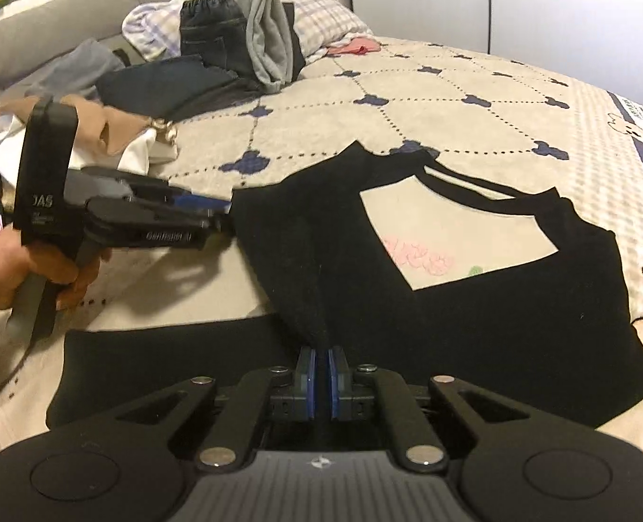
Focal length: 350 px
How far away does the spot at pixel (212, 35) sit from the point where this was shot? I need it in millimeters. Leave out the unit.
602

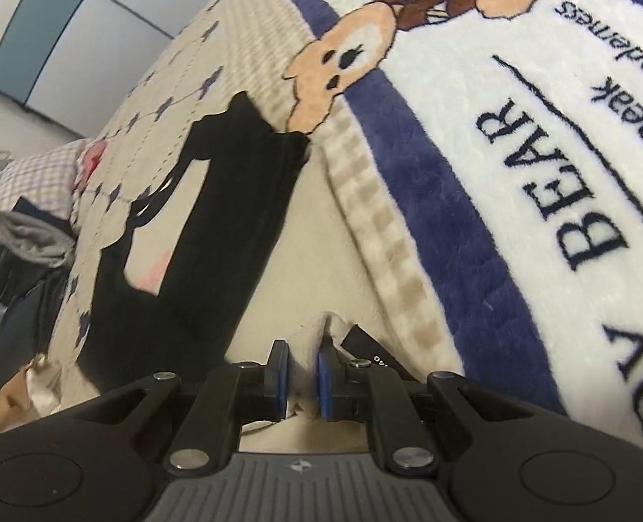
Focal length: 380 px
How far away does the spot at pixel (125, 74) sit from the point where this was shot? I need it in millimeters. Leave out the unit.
1483

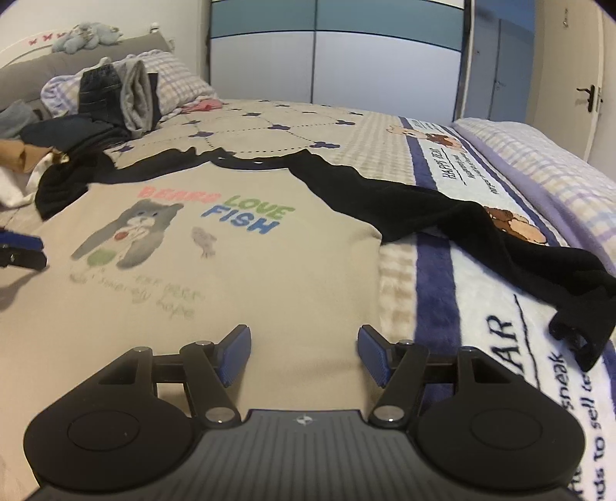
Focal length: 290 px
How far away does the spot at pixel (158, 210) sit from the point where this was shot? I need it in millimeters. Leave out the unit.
281

